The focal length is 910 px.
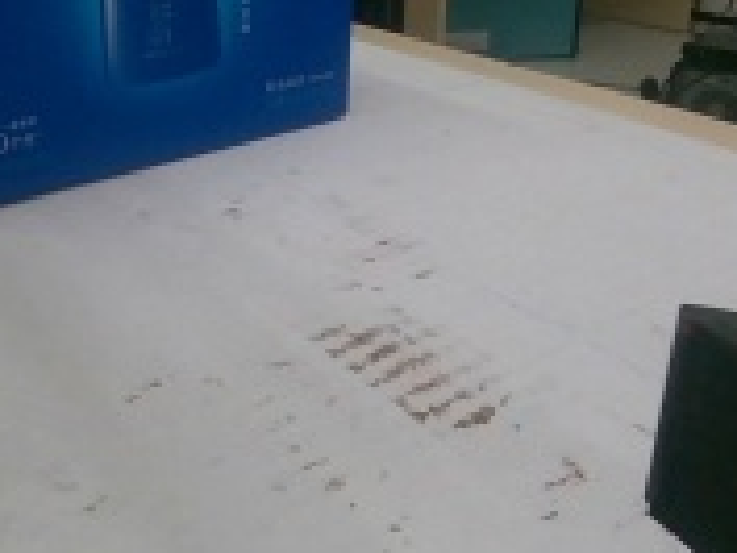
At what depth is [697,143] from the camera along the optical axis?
20.91 inches

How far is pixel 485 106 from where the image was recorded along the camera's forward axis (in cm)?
59.6

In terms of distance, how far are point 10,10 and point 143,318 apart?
7.47 inches

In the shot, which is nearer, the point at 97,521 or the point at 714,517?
the point at 714,517

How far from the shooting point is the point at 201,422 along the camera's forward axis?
11.84 inches

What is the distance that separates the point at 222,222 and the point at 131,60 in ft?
0.373

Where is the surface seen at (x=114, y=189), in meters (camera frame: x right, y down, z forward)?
(-0.140, -0.049, 0.485)

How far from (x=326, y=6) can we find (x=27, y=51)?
0.185 meters

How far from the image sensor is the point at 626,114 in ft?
1.880

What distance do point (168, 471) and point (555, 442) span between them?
11.9cm

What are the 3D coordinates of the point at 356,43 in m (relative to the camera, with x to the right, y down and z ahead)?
(-0.013, -0.187, 0.747)

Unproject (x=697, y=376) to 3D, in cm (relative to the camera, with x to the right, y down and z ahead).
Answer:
(3.2, 1.0, 10.1)

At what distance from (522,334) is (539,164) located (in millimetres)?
174

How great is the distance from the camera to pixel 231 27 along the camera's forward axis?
51.2 centimetres

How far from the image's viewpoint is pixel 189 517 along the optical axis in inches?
10.25

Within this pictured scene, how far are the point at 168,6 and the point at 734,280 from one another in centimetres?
30.3

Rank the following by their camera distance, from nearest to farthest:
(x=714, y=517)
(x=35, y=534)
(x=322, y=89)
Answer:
(x=714, y=517)
(x=35, y=534)
(x=322, y=89)

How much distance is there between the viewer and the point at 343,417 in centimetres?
30.4

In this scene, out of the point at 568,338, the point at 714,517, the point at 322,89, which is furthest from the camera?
the point at 322,89

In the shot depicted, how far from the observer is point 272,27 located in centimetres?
52.9

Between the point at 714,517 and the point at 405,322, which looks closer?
the point at 714,517

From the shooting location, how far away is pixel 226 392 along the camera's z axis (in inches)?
12.43

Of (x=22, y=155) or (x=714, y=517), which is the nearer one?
(x=714, y=517)
